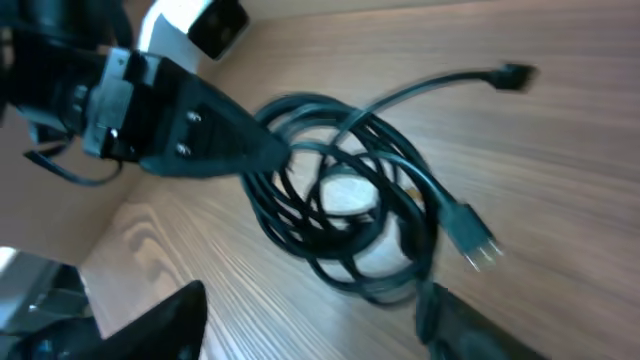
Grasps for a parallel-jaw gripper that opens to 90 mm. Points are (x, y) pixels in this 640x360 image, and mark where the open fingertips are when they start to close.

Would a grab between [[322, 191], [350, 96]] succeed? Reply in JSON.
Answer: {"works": true}

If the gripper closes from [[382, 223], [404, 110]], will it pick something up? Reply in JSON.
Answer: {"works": true}

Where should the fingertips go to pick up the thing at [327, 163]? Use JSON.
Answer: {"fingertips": [[347, 205], [364, 95]]}

